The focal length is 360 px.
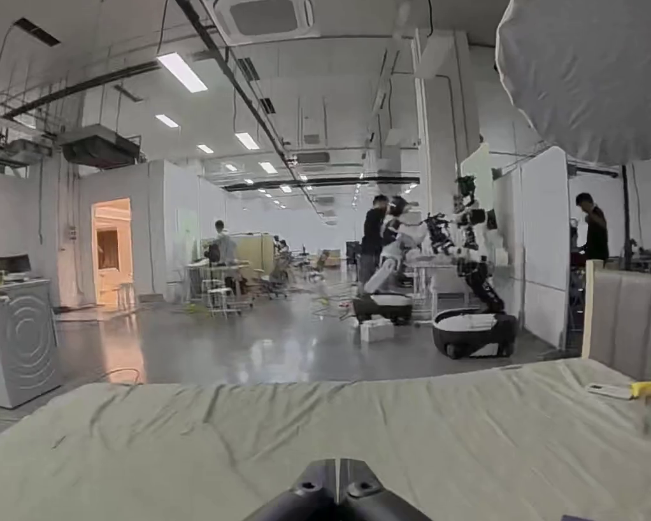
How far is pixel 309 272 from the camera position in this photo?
7.175 metres

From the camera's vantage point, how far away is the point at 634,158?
1.051 m

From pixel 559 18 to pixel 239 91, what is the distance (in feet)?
17.947

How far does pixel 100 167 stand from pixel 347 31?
5693 millimetres

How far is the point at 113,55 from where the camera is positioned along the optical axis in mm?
5531

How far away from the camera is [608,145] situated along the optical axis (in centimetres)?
109.8

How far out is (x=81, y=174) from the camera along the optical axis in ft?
22.625

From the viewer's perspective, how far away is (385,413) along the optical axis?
0.895m

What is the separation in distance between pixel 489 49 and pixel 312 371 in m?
7.134

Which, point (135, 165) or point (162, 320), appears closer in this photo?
point (162, 320)

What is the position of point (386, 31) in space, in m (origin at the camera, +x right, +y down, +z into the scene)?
(1.101, -4.392, 6.028)

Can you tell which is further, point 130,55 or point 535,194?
point 130,55

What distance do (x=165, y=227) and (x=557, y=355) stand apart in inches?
270.72

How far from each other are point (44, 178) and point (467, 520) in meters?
8.563

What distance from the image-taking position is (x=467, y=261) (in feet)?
9.148

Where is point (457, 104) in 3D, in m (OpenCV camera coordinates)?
(2.333, -2.889, 5.966)

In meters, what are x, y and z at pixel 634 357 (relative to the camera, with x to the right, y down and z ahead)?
(1.010, 0.285, 0.870)

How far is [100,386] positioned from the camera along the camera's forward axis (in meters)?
1.112

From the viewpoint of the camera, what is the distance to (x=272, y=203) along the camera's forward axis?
762.0 cm

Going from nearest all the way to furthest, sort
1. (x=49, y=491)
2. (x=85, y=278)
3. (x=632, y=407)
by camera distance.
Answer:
(x=49, y=491) < (x=632, y=407) < (x=85, y=278)

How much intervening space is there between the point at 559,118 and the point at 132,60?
285.64 inches

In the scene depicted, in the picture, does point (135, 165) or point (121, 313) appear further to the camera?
point (135, 165)

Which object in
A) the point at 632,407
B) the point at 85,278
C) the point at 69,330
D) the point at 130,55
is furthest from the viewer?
the point at 85,278
